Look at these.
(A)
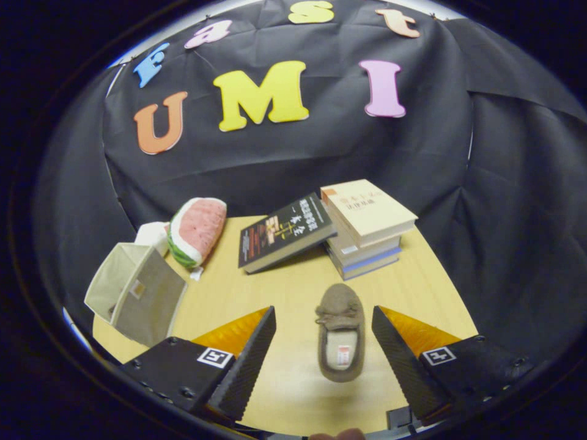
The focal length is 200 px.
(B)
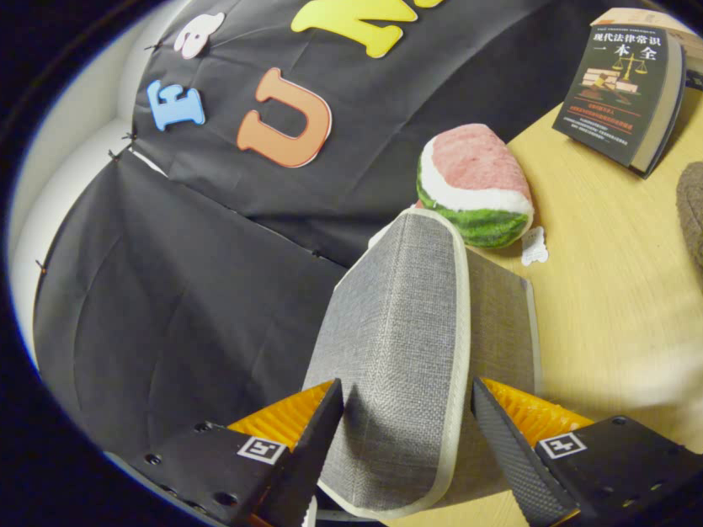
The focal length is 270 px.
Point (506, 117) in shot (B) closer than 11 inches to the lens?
no
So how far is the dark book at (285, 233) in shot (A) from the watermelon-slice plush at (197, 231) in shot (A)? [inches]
approximately 10.5 inches
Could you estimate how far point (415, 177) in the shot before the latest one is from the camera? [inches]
approximately 28.1 inches
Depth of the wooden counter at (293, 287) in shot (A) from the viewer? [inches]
approximately 17.0 inches
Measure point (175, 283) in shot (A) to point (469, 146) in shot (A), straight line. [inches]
approximately 48.6 inches
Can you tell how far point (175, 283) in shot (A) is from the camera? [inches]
approximately 16.9 inches
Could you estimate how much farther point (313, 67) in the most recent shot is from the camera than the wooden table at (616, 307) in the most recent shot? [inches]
approximately 14.1 inches
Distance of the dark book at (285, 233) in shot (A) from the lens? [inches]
approximately 19.0 inches
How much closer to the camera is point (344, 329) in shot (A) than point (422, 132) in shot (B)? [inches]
11.2 inches
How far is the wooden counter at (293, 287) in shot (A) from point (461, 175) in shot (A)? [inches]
approximately 34.8 inches
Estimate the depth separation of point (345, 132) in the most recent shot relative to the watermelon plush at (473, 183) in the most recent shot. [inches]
approximately 14.4 inches
